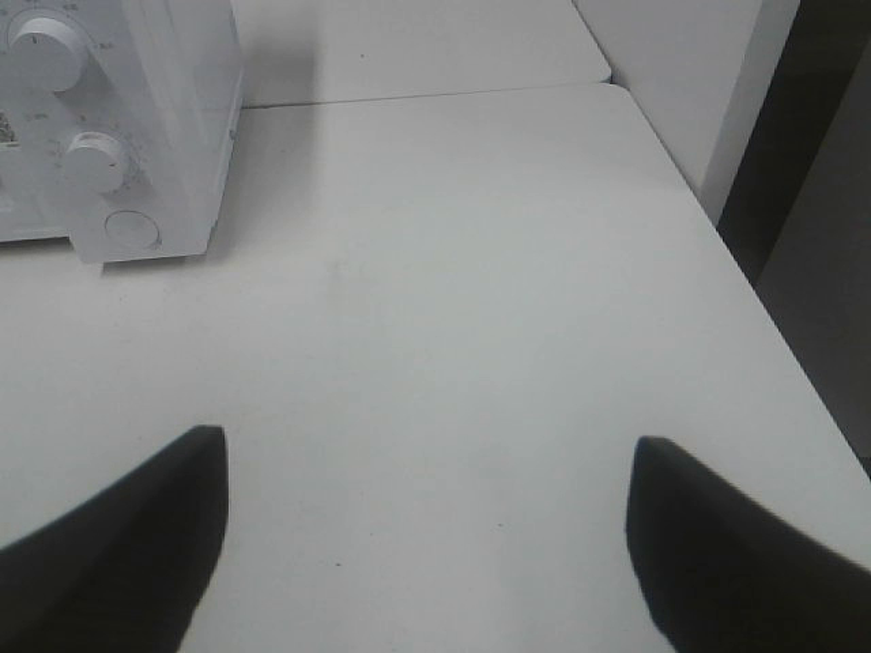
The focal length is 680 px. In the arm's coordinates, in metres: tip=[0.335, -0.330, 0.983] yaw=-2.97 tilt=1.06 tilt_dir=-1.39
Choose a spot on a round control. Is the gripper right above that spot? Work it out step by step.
Round control: at (46, 51)
Spot straight below the gripper: below the image
Error right in the image ≈ -0.214 m
Error up in the image ≈ 0.303 m
Image right, in the arm's axes = (cos(yaw), sin(yaw)) = (cos(-2.97), sin(-2.97)) = (-0.985, -0.171)
Image up, in the arm's axes = (-sin(yaw), cos(yaw)) = (0.171, -0.985)
Move = error right × image right + error up × image up = -0.214 × (-0.985, -0.171) + 0.303 × (0.171, -0.985) = (0.263, -0.262) m
Goal = tip + move = (0.335, -0.330) + (0.263, -0.262) = (0.598, -0.592) m
Distance to move = √(0.263² + (-0.262)²) = 0.371 m
Lined up (within 0.02 m)? 0.371 ≥ 0.02, so no
